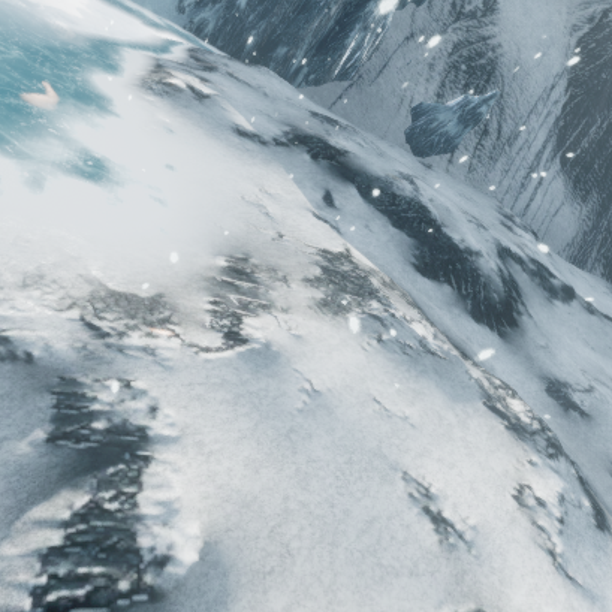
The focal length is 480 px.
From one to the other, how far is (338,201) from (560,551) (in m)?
5.29

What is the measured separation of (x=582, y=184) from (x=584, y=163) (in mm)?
632

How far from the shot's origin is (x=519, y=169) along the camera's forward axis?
14.3 metres

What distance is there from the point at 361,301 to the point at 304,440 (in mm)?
2067

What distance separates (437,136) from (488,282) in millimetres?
7171

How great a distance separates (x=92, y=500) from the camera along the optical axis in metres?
1.94

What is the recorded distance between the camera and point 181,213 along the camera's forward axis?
4.83 metres

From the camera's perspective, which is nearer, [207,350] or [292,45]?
[207,350]

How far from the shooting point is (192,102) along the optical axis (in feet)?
23.7

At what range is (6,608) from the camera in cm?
152

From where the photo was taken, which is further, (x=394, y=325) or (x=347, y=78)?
(x=347, y=78)

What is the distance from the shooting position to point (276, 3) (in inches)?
476

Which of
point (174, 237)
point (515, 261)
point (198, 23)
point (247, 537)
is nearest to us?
point (247, 537)

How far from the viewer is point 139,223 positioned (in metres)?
4.31

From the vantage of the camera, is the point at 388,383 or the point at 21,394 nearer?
the point at 21,394

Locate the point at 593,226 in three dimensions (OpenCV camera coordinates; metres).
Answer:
(8.12, -2.14, 15.17)

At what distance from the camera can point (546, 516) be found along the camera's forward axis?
11.2ft

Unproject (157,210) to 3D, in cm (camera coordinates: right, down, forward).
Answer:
(-146, -91, 466)

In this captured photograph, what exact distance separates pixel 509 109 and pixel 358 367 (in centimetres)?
1334

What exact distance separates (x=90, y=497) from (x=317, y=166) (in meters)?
6.72

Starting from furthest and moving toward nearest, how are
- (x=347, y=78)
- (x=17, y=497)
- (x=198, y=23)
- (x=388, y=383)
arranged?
(x=347, y=78)
(x=198, y=23)
(x=388, y=383)
(x=17, y=497)

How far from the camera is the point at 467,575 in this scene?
2632 mm

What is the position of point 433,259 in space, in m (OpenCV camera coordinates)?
(1.80, -0.63, 7.35)
